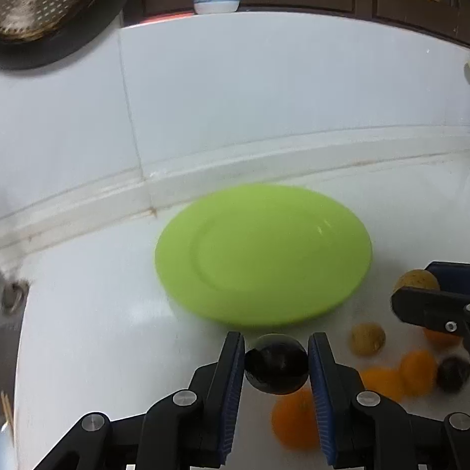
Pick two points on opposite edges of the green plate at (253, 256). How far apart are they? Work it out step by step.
Real size ≈ 21.5 cm
Opposite edges: (155, 257), (371, 253)
Apparent size = √((371 − 155)² + (257 − 253)²) = 216 px
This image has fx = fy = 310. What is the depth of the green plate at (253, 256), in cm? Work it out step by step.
Depth = focal length × real size ÷ apparent size = 310 × 21.5 ÷ 216 = 30.9 cm
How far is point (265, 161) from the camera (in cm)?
42.3
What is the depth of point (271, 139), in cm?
41.9
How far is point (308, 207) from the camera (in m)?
0.37
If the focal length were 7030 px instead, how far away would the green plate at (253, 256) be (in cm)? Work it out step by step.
Depth = focal length × real size ÷ apparent size = 7030 × 21.5 ÷ 216 = 699.7 cm
